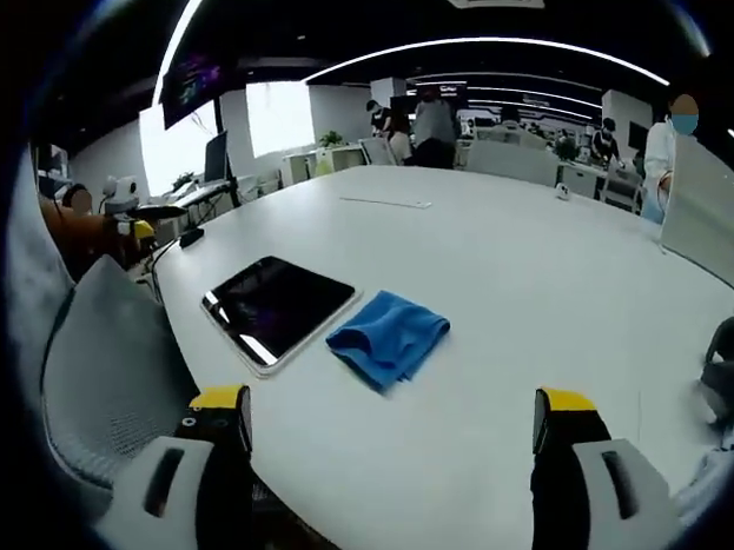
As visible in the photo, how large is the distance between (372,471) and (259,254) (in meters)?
0.423

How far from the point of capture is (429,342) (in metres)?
0.230

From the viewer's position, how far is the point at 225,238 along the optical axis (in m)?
0.586

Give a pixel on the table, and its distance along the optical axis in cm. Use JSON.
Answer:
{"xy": [543, 277], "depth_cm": 30.0}

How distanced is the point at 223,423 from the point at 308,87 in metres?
5.871

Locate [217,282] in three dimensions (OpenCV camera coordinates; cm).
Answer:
(-27.0, 1.1, 38.8)

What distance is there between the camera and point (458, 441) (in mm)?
148

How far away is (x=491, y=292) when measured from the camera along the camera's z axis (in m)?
0.288

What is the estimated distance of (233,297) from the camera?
33.2cm

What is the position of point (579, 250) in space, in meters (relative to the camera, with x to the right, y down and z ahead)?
(0.417, -0.052, 0.355)

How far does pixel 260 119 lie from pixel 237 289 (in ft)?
15.655

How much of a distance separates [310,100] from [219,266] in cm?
540.5

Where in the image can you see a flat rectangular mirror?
(278,305)

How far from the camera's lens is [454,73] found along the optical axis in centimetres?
364.8

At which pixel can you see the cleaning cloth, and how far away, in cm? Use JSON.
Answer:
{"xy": [388, 333], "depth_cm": 23.5}

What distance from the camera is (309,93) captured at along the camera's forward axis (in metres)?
4.164

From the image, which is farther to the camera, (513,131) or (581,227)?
(513,131)

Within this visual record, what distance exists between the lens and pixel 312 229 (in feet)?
1.729

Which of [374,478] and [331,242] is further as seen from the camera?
[331,242]

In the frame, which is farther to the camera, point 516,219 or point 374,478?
point 516,219
